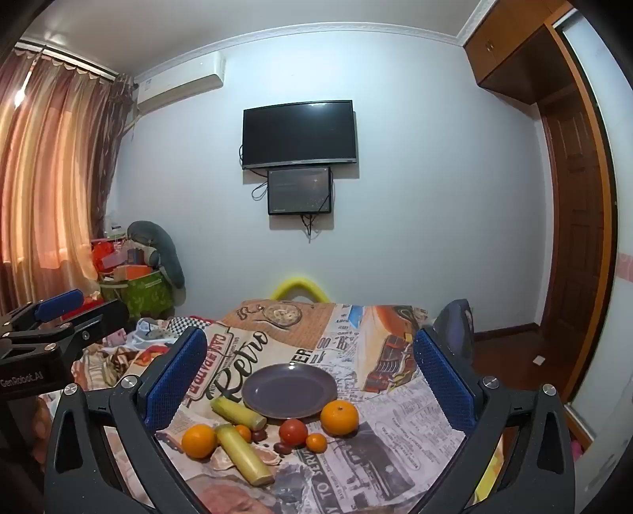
Is the point at (323, 155) less than 2.2 ft away from where the picture was taken? (yes/no) -> no
Compute the norm of the vector from the point at (255, 115) to the point at (342, 263). Round it. -> 4 ft
Depth to the point at (255, 115), please. Round it. -> 5 ft
How far does the point at (342, 263) lie from the point of view of this shot? Round it. -> 5 ft
What's the distance to the point at (378, 445) from the camera position? Round it. -> 1 ft
Give an estimate of the distance between the point at (378, 445) and the point at (379, 171). Round it. -> 5 ft
